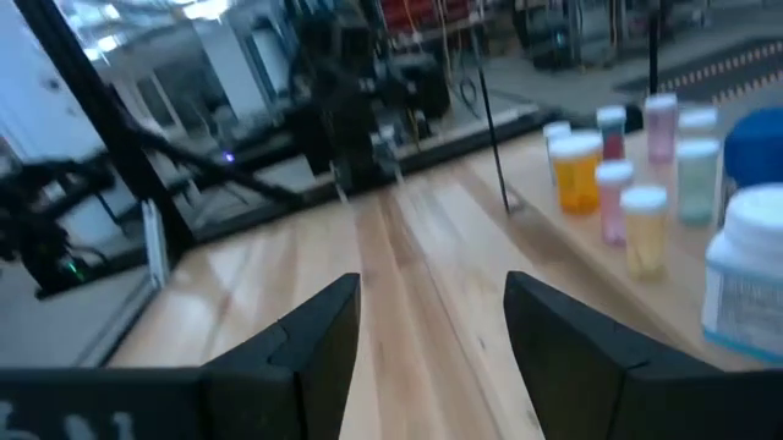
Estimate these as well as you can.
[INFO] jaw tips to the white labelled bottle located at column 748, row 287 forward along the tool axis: 68 millimetres
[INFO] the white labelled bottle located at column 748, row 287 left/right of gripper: right
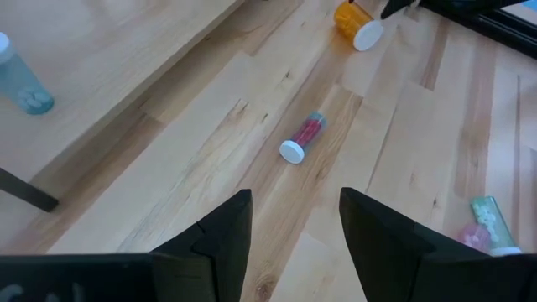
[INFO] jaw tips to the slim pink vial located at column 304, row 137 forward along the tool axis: 185 millimetres
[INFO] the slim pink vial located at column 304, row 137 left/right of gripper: right
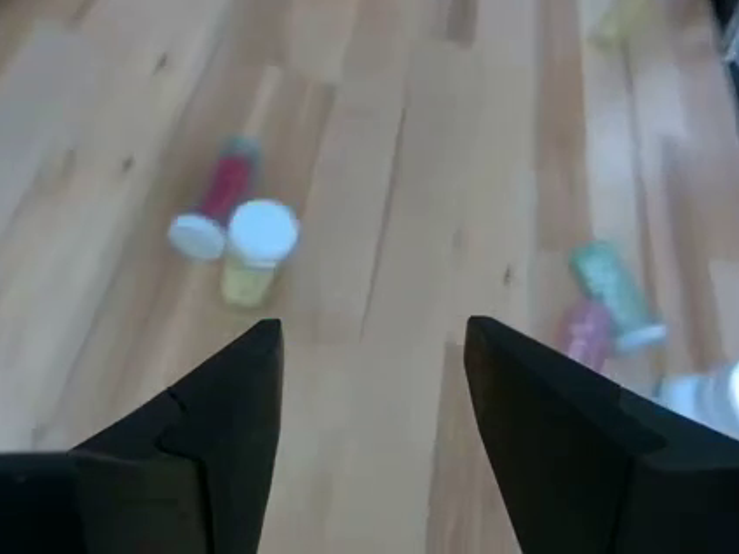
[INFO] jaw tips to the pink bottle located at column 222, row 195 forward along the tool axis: 171 millimetres
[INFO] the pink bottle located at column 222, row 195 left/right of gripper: left
